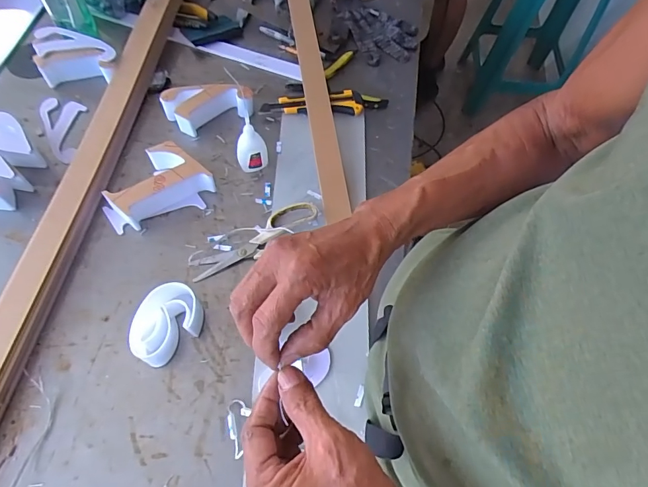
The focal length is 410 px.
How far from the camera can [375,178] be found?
0.628 meters

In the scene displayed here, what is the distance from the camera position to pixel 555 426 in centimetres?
24.2

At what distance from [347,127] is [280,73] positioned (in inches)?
6.79

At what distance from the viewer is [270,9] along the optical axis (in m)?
0.788

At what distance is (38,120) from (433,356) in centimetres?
68.7

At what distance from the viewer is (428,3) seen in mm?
1593

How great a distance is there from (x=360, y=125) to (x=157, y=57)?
0.369m

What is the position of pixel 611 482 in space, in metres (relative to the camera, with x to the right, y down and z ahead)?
(0.145, 0.120, 0.205)

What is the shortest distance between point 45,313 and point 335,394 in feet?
1.229

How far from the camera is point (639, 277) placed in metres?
0.196

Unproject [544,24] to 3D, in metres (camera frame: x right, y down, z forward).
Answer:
(0.923, -0.914, 1.705)

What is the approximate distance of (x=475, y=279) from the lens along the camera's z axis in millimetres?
306

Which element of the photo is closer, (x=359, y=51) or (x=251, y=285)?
(x=251, y=285)

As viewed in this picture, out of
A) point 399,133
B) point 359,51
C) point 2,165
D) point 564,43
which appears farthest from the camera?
point 564,43

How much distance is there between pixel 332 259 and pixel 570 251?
147 mm

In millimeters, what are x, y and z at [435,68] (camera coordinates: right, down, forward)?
(466, -731, 1704)

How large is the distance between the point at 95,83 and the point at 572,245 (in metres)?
0.731

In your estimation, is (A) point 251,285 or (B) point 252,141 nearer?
(A) point 251,285

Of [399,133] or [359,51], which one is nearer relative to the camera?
[399,133]

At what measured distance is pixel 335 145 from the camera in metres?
0.647

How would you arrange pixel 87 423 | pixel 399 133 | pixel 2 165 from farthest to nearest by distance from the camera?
pixel 399 133, pixel 2 165, pixel 87 423

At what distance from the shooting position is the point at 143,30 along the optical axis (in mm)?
682

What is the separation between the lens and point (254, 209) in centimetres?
59.7
